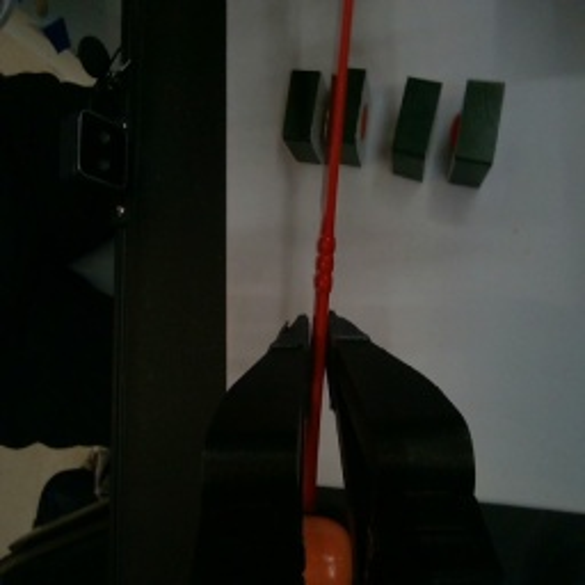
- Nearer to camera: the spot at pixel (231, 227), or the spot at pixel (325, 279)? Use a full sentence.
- Between the spot at pixel (231, 227) and the spot at pixel (325, 279), the lens is nearest to the spot at pixel (325, 279).
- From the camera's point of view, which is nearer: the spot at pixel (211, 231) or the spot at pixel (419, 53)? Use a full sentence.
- In the comparison between the spot at pixel (211, 231) and the spot at pixel (419, 53), the closer to the camera is the spot at pixel (419, 53).
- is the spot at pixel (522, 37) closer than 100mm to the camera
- nope
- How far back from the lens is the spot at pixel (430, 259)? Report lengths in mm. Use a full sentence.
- The spot at pixel (430, 259) is at a depth of 235mm.
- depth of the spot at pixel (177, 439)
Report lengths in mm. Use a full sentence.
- The z-distance from the camera to the spot at pixel (177, 439) is 291mm.
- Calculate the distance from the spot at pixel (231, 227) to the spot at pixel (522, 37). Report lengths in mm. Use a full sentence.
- The actual distance between the spot at pixel (231, 227) and the spot at pixel (522, 37) is close to 218mm.
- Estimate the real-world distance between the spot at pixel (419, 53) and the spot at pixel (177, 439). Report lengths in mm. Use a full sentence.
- Measured in 3D, the distance from the spot at pixel (419, 53) to the spot at pixel (177, 439) is 284mm.
